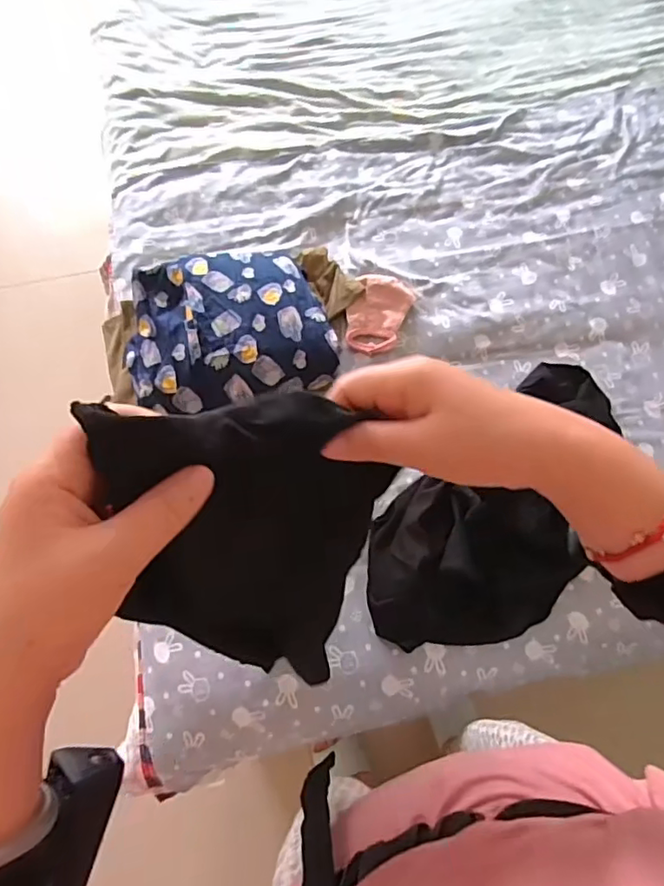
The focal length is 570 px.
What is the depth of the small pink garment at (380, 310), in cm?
94.1
